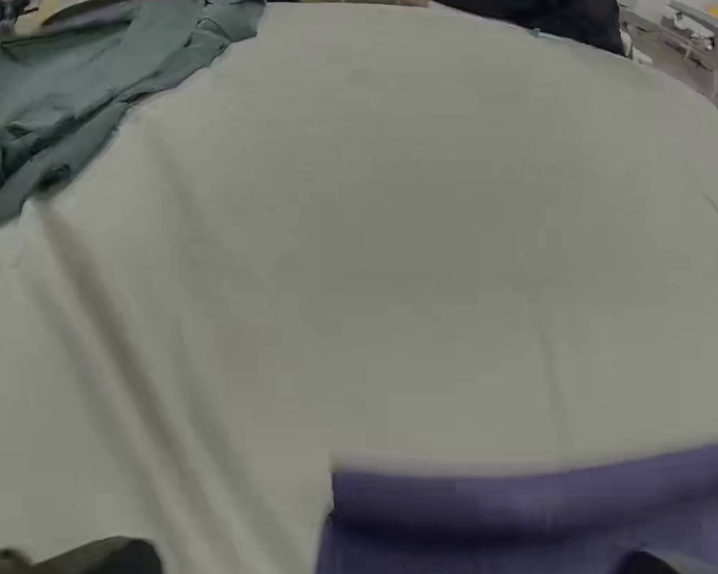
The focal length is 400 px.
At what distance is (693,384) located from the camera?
15.9 cm

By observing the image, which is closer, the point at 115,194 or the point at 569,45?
the point at 115,194

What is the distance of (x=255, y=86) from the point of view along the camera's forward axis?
345 mm

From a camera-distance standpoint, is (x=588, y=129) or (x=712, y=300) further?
(x=588, y=129)

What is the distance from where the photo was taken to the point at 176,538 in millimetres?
110

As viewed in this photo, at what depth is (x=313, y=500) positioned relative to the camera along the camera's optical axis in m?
0.123

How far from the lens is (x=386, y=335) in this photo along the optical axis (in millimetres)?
169

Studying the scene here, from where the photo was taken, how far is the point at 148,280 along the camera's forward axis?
18.5 centimetres

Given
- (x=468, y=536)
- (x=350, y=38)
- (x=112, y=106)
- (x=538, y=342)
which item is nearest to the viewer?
(x=468, y=536)

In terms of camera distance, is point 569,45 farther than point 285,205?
Yes

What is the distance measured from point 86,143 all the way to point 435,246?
0.300 m

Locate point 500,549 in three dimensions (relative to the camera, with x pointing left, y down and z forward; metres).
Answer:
(-0.049, 0.090, 0.111)

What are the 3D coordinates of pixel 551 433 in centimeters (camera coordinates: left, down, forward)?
(-7.9, 5.8, 14.2)

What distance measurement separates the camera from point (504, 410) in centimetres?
14.8

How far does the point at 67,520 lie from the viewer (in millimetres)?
109

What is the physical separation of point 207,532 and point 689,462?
0.691ft

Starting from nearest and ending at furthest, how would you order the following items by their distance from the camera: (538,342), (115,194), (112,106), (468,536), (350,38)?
1. (468,536)
2. (538,342)
3. (115,194)
4. (112,106)
5. (350,38)

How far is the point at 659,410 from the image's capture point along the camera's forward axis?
149 mm

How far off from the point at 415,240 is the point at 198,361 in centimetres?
12.2

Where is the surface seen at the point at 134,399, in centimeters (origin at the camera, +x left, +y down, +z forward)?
(9.4, 4.2, 14.4)

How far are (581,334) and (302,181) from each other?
17.9cm

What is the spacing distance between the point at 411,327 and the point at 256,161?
6.24 inches

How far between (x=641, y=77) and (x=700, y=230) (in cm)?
55.6
